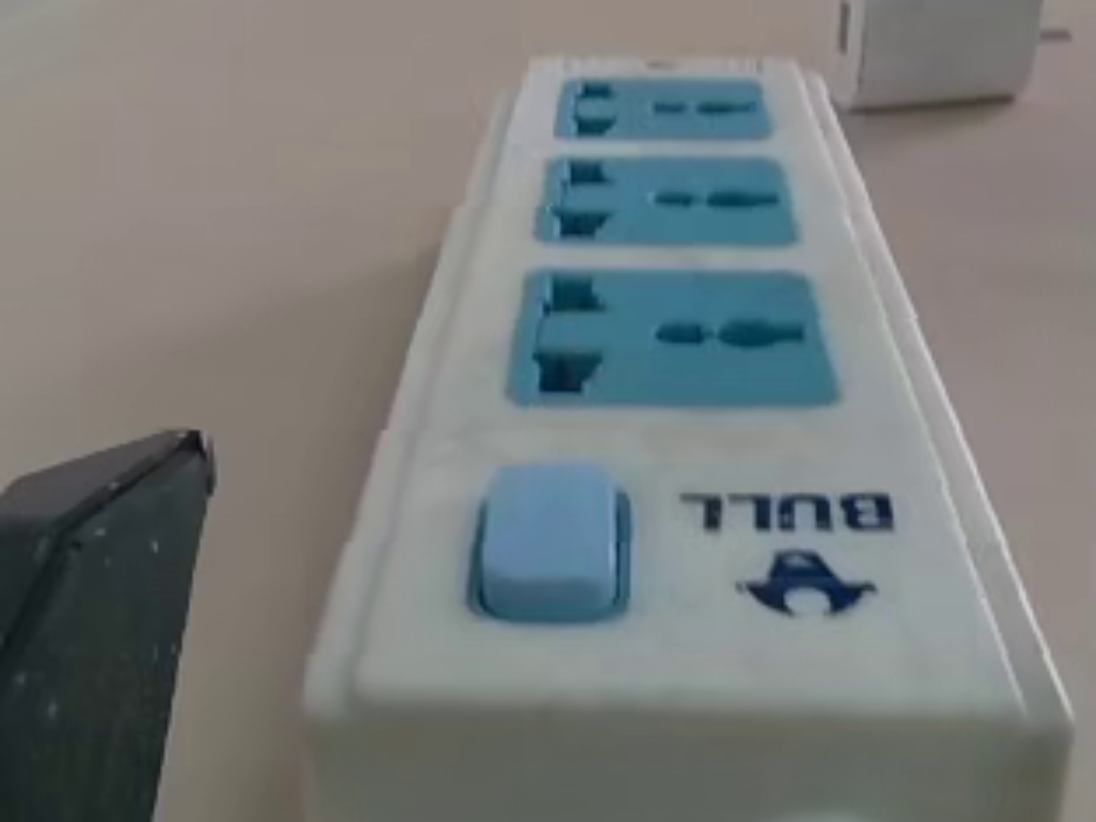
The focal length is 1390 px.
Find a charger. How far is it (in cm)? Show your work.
Position in the image: (940, 19)
Endpoints: (838, 24), (1041, 24)
Size in the image = 1041 - 838 = 203 px
Real size ≈ 4.8 cm
Depth = focal length * real size / size in the image = 1390 * 4.8 / 203 = 32.9 cm
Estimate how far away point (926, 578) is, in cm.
11.1
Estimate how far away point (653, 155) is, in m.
0.20
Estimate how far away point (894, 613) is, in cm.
10.7
